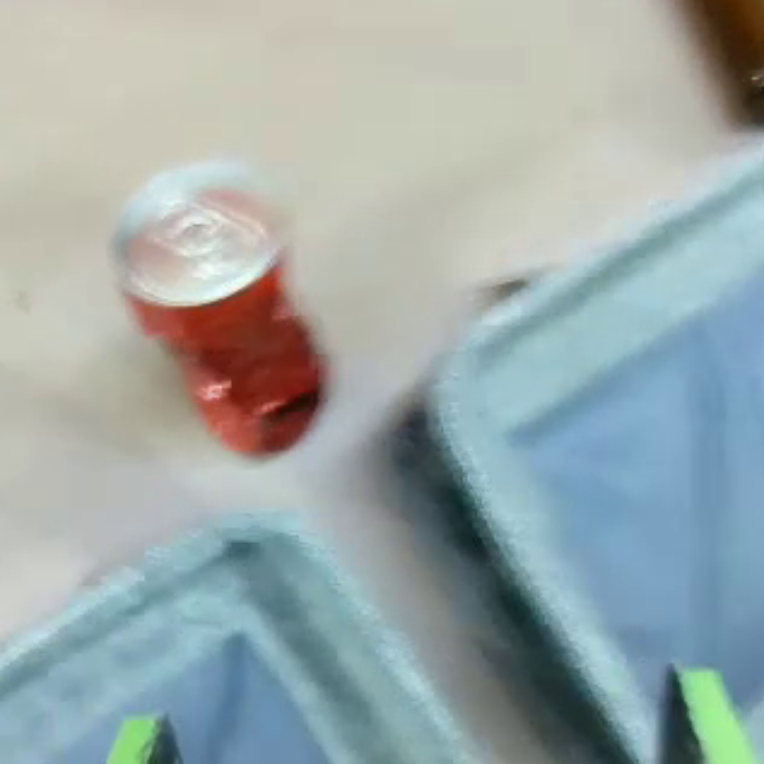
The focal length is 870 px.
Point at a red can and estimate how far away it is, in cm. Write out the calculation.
Pixel: (220, 312)
Opposite edges: (151, 337), (288, 289)
Size in pixels = √((288 - 151)² + (337 - 289)²) = 145 px
True size ≈ 4.3 cm
Distance = focal length · true size / size in pixels = 870 · 4.3 / 145 = 25.8 cm
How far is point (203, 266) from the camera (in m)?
0.239
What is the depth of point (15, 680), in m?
0.307
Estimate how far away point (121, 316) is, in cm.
36.4
